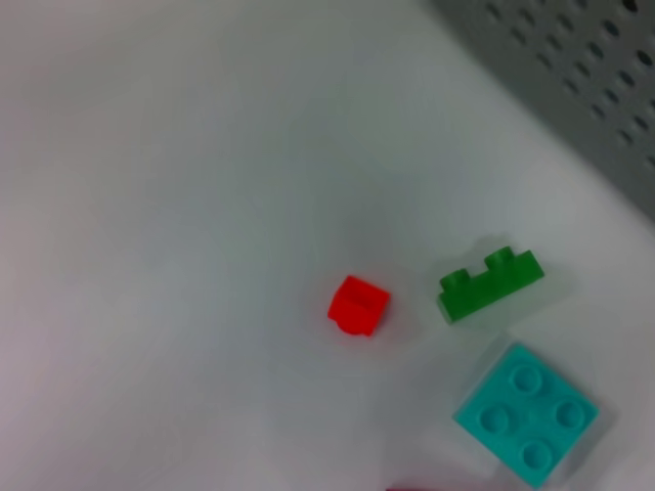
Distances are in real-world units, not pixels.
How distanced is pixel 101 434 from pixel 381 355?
98mm

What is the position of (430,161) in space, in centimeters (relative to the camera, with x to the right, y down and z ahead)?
(3.4, -3.1, 22.0)

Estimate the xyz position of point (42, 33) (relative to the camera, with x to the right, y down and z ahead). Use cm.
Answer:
(-11.1, -8.2, 23.8)

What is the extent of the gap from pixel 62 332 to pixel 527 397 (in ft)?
0.52

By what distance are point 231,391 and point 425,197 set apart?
9.4cm

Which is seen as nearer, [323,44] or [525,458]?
[525,458]

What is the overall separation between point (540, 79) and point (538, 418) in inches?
4.09

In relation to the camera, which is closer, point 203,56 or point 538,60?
point 538,60

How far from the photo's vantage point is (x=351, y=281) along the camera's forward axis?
0.21m

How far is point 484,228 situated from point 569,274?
1.26 inches

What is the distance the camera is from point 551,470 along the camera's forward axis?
0.631ft

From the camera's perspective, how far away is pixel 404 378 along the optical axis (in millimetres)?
208

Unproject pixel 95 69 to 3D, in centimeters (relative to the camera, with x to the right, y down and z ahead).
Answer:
(-8.9, -6.7, 23.4)

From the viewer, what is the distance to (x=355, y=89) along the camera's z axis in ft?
0.74

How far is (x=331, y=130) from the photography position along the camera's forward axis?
22.4 cm

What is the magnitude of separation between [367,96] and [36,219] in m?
0.13

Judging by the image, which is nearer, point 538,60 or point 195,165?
point 538,60

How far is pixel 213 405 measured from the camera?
0.21 m

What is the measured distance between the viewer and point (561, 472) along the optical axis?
0.658ft

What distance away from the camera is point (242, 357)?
0.21 meters

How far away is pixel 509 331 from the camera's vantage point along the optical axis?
0.685 feet
